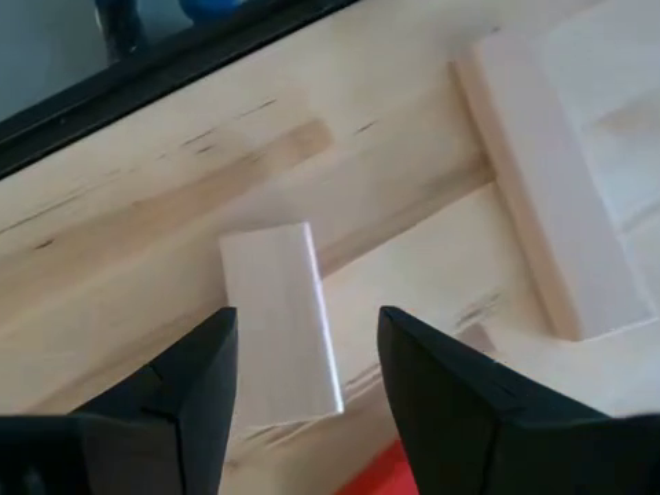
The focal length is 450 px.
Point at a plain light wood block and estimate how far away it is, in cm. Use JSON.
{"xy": [288, 382], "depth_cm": 14.5}
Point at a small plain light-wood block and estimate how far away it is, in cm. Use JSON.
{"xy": [597, 303], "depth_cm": 15.8}
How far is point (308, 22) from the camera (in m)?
0.18
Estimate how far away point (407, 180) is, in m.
0.18
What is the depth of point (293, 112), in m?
0.18
